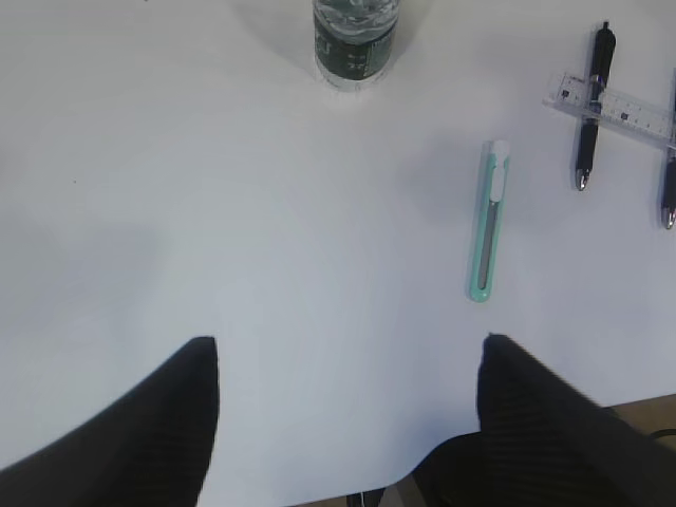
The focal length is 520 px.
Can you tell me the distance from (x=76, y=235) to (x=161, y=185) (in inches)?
2.89

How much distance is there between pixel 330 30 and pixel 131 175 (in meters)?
0.19

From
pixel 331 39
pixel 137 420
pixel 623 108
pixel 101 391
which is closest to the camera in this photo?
pixel 137 420

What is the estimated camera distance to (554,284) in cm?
40.4

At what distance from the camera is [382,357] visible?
39.1 centimetres

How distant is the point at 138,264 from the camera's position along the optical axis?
1.312ft

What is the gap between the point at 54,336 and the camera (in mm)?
390

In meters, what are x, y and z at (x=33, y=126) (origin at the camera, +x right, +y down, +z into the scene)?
(-0.243, -0.088, 0.417)

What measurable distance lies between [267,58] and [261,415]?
28.3 centimetres

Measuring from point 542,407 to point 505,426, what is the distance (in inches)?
0.72

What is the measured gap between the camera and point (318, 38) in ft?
1.23

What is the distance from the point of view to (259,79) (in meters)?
0.43

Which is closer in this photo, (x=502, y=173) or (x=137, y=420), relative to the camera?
(x=137, y=420)

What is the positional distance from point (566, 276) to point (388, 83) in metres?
0.21

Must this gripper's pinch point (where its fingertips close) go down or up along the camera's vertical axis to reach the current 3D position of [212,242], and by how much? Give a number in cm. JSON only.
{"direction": "up", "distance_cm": 2.7}

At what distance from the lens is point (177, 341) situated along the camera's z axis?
39.1 cm

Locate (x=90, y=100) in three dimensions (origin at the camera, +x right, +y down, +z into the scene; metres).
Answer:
(-0.200, -0.109, 0.422)

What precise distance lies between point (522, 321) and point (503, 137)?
14.8cm

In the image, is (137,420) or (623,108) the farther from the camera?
(623,108)

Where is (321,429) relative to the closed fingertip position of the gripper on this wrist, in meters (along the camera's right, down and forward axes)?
(-0.015, 0.110, 0.261)

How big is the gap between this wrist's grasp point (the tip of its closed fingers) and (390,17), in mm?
278

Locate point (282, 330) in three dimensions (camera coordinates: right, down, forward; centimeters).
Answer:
(-4.2, 7.1, 39.3)

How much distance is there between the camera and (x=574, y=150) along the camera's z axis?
423mm

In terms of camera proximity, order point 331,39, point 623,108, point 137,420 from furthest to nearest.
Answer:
1. point 623,108
2. point 331,39
3. point 137,420

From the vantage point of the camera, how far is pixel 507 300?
1.315 ft

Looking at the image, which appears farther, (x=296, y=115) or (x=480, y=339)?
(x=296, y=115)

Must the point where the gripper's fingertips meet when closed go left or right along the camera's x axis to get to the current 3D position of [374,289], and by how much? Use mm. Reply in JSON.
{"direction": "right", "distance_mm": 26}
